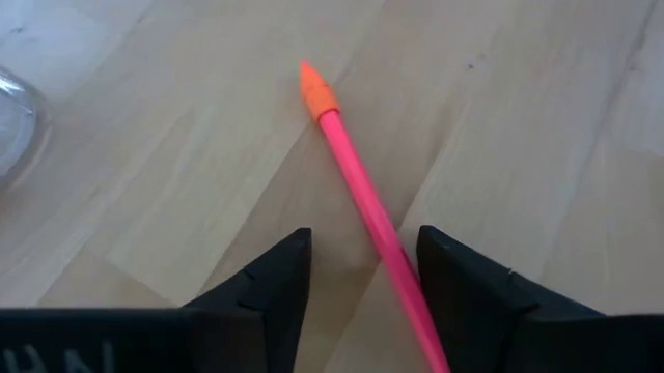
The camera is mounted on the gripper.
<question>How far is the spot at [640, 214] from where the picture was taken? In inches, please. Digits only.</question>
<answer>3.3</answer>
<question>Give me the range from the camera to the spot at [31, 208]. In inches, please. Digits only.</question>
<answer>4.0</answer>
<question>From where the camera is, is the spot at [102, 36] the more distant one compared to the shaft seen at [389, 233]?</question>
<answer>Yes</answer>
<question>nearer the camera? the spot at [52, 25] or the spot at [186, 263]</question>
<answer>spot at [186, 263]</answer>
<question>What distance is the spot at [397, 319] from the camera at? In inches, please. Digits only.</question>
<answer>3.3</answer>
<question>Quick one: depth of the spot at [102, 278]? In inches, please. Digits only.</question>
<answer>3.8</answer>
